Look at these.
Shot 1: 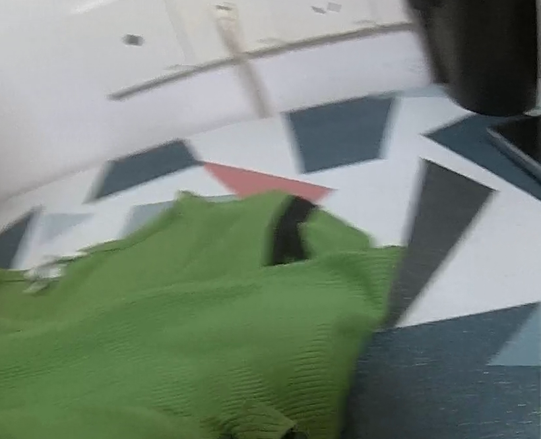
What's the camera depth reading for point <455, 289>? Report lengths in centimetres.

~24.3 cm.

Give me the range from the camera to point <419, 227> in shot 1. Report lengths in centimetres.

~28.7 cm.

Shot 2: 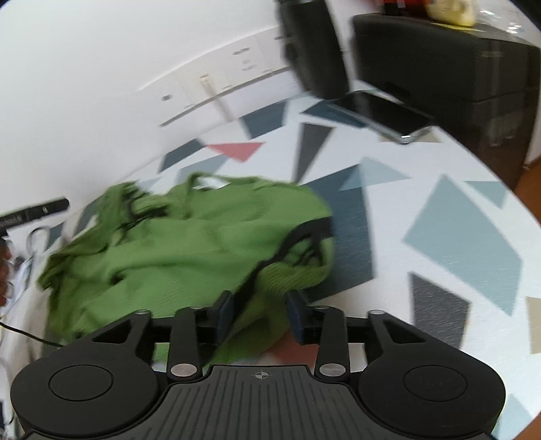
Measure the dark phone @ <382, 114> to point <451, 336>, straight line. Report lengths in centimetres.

~31.2 cm.

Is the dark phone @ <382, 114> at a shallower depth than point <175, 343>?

No.

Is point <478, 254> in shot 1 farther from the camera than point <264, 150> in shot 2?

No.

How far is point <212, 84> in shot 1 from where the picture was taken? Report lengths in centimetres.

~45.3 cm.

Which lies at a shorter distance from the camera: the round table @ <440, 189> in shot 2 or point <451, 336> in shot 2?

Point <451, 336> in shot 2.

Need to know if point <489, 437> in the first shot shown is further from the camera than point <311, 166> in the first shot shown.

No.

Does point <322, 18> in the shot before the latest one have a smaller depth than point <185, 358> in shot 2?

No.

